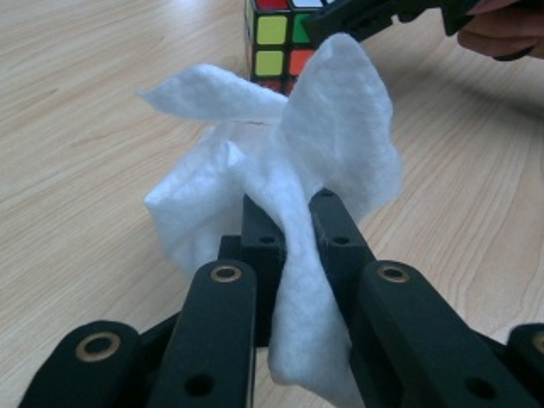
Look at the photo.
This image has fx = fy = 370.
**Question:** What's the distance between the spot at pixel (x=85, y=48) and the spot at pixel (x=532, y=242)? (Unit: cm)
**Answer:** 32.4

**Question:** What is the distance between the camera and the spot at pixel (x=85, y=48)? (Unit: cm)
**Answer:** 28.0

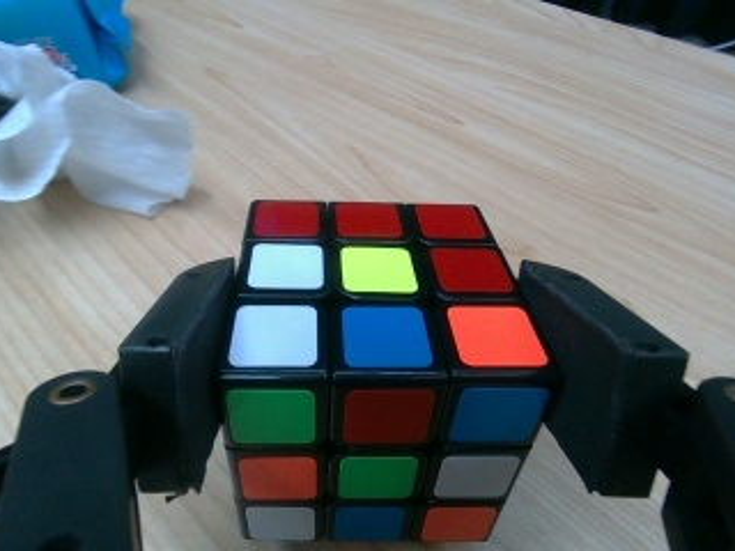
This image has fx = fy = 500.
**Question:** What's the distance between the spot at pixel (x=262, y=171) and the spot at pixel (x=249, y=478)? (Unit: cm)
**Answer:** 16.6

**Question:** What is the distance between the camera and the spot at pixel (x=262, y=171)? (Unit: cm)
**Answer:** 22.5

